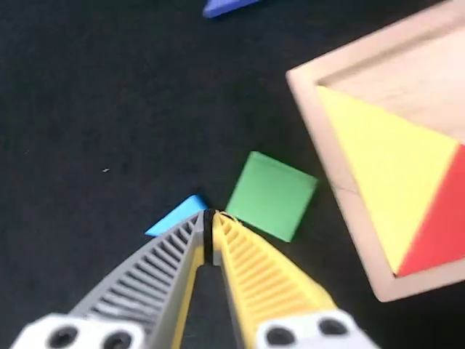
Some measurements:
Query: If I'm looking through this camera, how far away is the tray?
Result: 16.4 centimetres
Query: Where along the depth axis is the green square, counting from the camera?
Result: 16.5 centimetres
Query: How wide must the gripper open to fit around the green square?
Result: 3.6 centimetres
